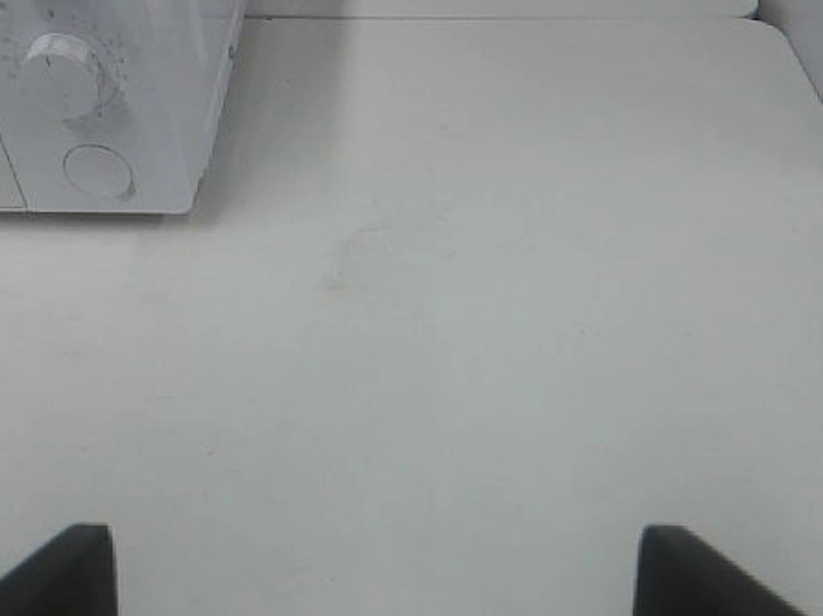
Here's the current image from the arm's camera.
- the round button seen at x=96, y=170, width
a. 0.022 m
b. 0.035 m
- b
